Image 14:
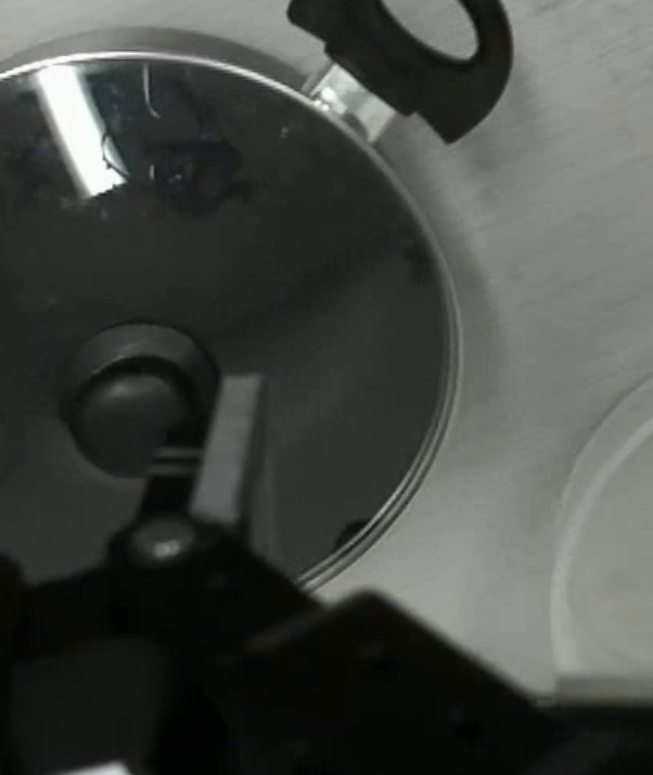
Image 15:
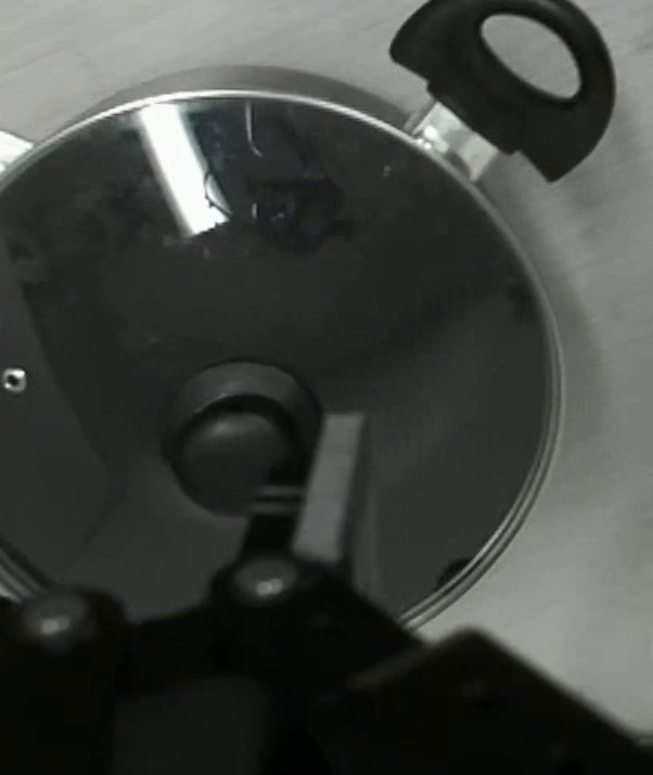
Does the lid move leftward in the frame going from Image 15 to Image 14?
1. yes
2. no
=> 1
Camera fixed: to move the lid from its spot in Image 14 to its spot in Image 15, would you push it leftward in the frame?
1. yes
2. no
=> 2
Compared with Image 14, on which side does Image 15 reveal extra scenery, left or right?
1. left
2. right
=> 1
